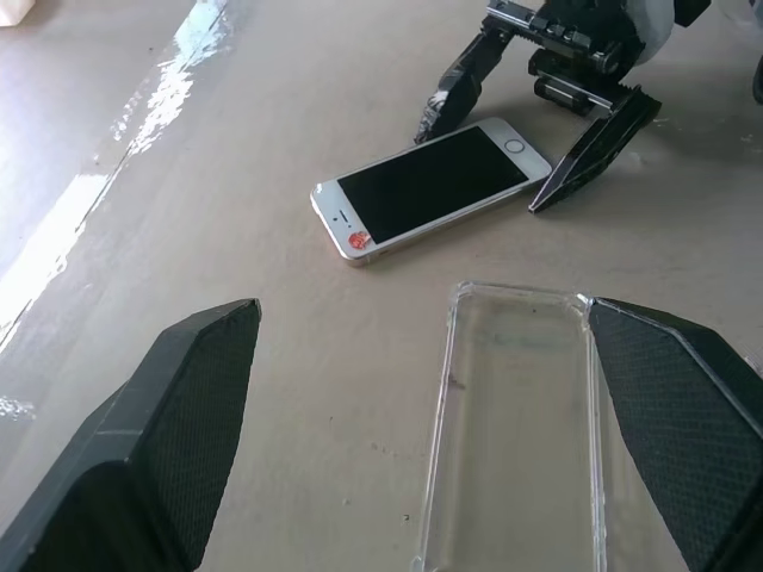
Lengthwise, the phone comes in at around 12.1 cm.
